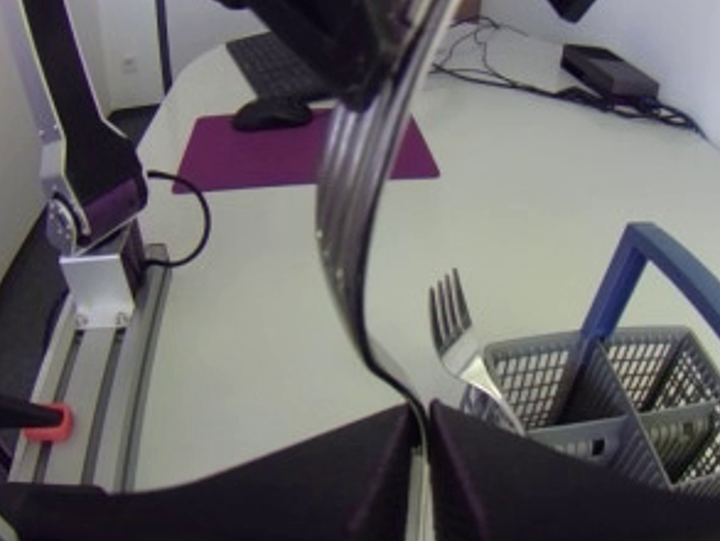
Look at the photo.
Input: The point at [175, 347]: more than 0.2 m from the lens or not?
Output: yes
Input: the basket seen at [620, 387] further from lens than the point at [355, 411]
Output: no
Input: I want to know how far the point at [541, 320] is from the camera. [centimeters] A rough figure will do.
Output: Estimated at 51 cm.
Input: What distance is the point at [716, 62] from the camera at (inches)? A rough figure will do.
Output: That's 32 in.
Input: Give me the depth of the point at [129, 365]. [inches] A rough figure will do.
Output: 16 in or so.
